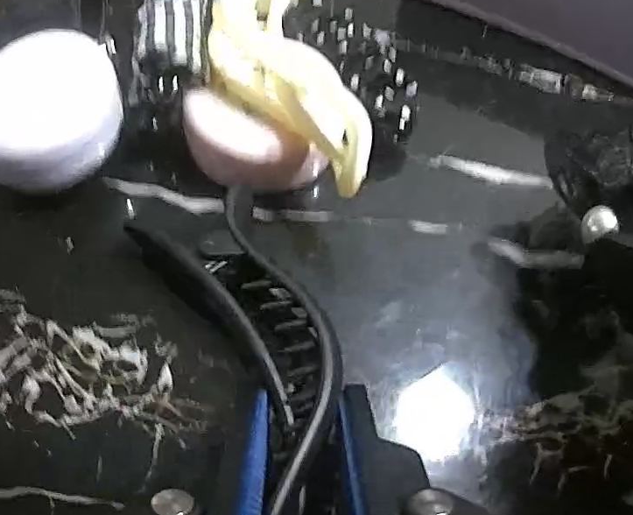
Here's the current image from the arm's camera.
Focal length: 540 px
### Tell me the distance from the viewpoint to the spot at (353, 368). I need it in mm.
I'd say 144 millimetres.

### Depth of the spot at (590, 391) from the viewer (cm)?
Roughly 14.4 centimetres from the viewpoint.

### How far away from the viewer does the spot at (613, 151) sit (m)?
Roughly 0.138 metres from the viewpoint.

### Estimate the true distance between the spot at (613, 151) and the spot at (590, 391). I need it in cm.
Somewhere around 7.2 centimetres.

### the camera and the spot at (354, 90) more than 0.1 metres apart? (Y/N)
Y

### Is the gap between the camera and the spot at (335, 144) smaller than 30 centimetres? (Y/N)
Y

